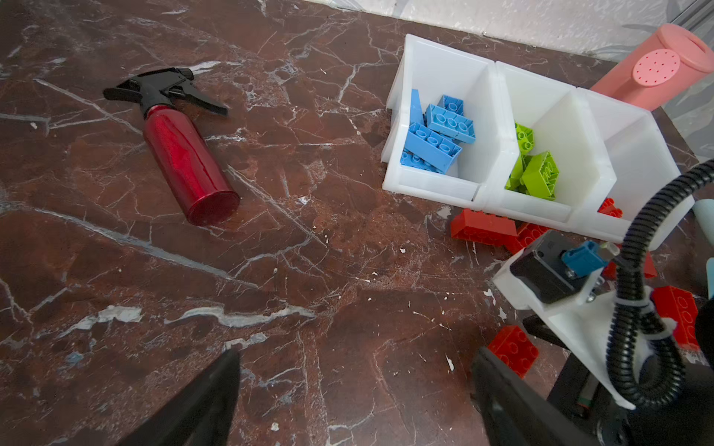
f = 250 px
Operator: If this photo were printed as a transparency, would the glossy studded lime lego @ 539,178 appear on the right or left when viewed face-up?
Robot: right
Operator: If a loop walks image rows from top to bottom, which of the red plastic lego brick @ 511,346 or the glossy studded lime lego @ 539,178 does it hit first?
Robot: the glossy studded lime lego
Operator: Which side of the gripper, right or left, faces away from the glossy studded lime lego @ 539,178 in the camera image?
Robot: left
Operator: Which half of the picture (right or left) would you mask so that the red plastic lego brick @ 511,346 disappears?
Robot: right
